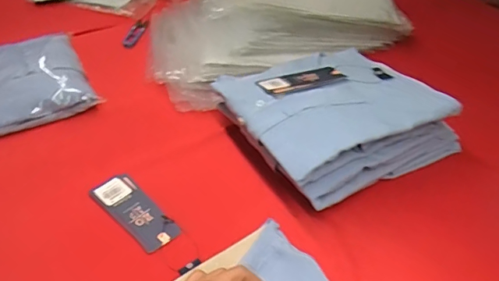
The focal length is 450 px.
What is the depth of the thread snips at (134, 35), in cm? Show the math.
Endpoints: (146, 20), (126, 48)
True span ≈ 6.5 cm
Span in pixels = √((146 − 126)² + (48 − 20)²) = 34 px
Depth = focal length × true span ÷ span in pixels = 450 × 6.5 ÷ 34 = 86.0 cm
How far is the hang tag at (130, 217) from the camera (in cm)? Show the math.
Endpoints: (104, 181), (166, 243)
True span ≈ 10.6 cm
Span in pixels = √((166 − 104)² + (243 − 181)²) = 88 px
Depth = focal length × true span ÷ span in pixels = 450 × 10.6 ÷ 88 = 54.2 cm
